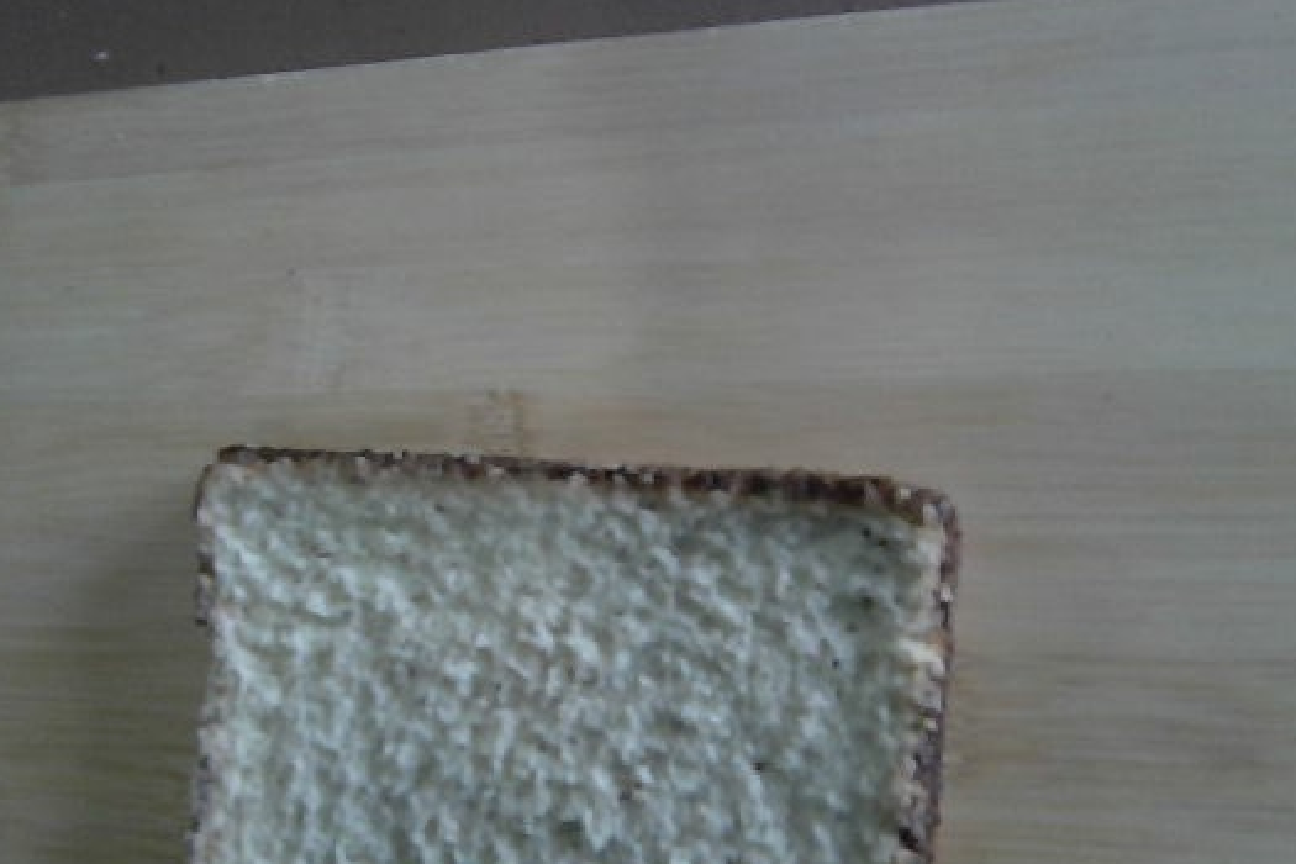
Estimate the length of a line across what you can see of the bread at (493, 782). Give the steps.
Real span ≈ 10.8 cm
Endpoints: (200, 769), (935, 804)
Span in the image = √((935 - 200)² + (804 - 769)²) = 736 px
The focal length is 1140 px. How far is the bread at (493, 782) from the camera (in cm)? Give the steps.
Distance = focal length × real span / span in the image = 1140 × 10.8 / 736 = 16.7 cm
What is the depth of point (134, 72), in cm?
21.2
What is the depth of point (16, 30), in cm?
21.7
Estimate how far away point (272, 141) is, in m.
0.191
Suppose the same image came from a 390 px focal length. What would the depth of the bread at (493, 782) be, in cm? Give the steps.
Distance = focal length × real span / span in the image = 390 × 10.8 / 736 = 5.7 cm
